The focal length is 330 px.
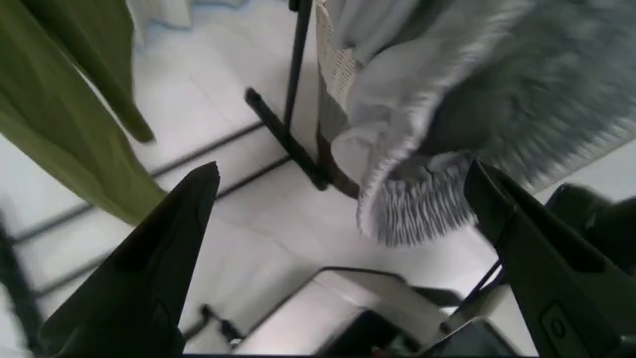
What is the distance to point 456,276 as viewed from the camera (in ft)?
2.907

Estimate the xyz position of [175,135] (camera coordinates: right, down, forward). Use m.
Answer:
(-0.401, -0.129, 0.924)

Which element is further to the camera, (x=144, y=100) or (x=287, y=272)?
(x=144, y=100)

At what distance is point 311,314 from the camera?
21.69 inches

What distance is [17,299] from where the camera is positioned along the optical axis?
2.126ft

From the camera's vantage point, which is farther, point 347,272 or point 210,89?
point 210,89

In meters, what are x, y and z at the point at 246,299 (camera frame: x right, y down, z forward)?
(-0.161, 0.281, 0.762)

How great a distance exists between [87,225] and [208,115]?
42.8 cm

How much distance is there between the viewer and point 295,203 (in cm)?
89.7

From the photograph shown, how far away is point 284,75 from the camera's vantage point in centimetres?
110.6

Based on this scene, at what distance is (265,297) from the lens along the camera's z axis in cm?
77.2

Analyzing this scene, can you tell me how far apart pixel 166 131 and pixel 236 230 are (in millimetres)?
361

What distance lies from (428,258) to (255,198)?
0.505 metres

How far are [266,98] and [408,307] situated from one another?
75.4 cm

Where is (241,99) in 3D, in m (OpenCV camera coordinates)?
(-0.233, -0.257, 1.026)

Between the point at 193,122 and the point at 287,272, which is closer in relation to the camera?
the point at 287,272

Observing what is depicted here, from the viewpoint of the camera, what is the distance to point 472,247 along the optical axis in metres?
0.939

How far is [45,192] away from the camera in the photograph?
78.6cm

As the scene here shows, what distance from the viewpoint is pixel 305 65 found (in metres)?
1.142

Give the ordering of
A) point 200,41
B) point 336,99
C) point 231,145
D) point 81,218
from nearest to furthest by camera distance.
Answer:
point 336,99, point 81,218, point 231,145, point 200,41

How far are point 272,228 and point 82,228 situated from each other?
45.1 centimetres

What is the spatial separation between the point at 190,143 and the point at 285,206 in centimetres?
32.9

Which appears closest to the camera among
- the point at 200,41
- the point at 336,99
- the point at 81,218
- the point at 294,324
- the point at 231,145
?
the point at 294,324
